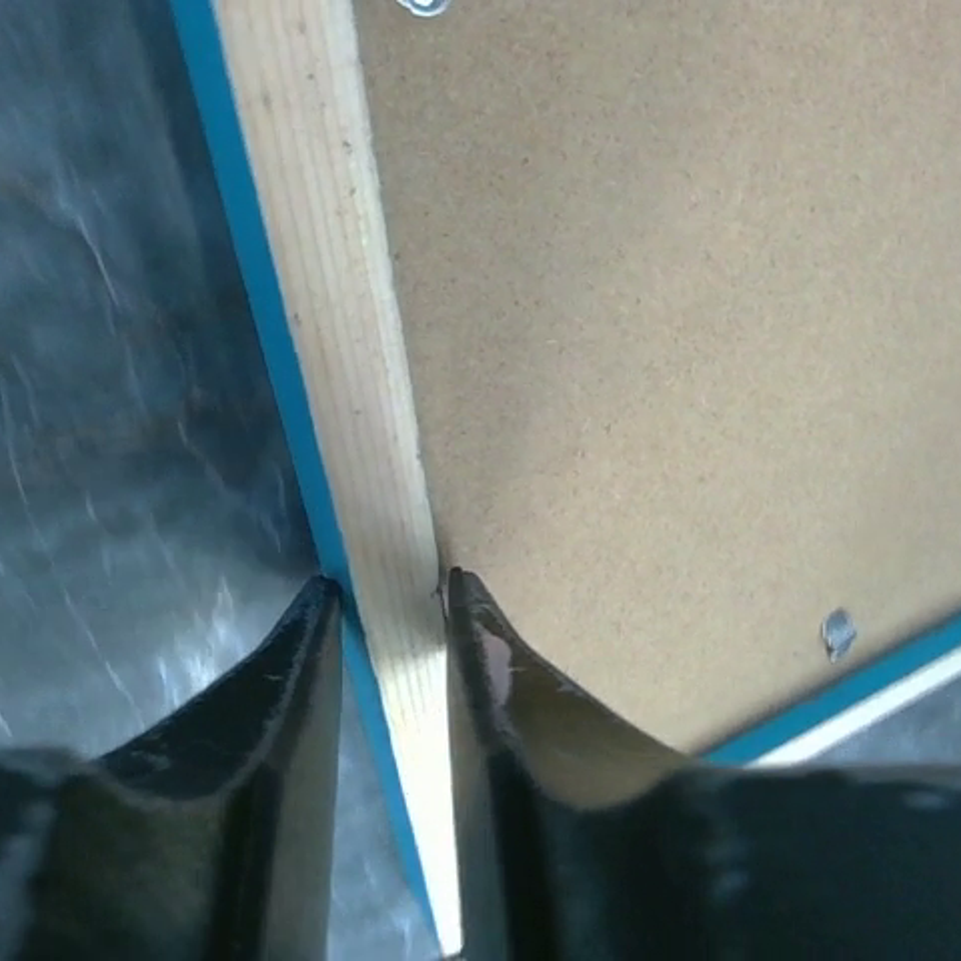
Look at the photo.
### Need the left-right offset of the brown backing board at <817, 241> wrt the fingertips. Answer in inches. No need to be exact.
3 inches to the right

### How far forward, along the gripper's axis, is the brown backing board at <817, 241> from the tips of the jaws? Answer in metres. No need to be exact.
0.05 metres

